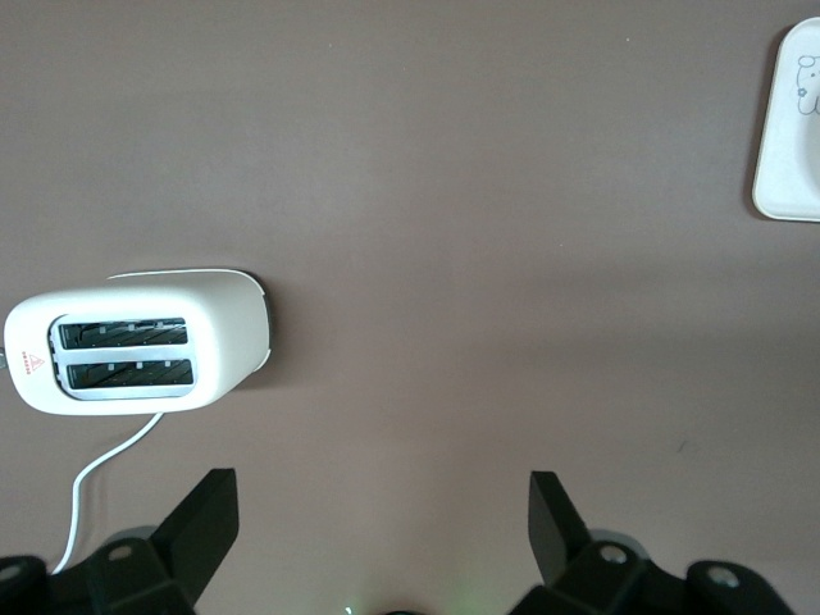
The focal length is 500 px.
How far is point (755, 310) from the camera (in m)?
0.623
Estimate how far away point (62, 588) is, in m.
0.103
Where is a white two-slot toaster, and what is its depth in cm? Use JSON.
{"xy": [142, 338], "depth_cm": 51.9}
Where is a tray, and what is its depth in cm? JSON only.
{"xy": [788, 142], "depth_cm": 58.2}
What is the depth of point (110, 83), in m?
0.593
